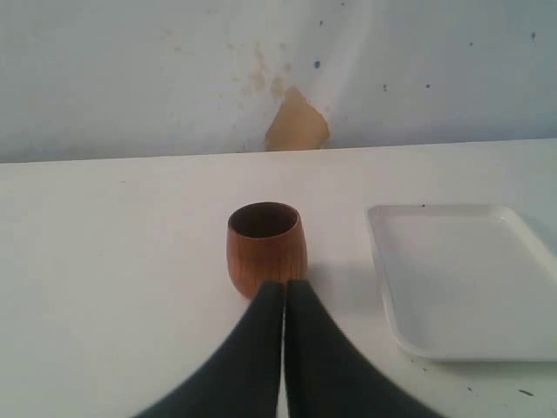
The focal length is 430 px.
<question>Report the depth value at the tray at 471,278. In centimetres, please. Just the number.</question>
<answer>42.4</answer>
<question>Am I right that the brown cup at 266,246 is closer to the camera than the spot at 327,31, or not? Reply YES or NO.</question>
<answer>YES</answer>
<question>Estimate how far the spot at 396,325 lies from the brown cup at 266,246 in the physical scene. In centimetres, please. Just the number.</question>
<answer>12.6</answer>
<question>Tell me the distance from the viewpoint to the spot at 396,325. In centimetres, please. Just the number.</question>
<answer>35.9</answer>
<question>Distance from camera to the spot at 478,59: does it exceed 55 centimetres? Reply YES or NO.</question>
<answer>YES</answer>
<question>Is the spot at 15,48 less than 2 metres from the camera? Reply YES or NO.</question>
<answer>YES</answer>
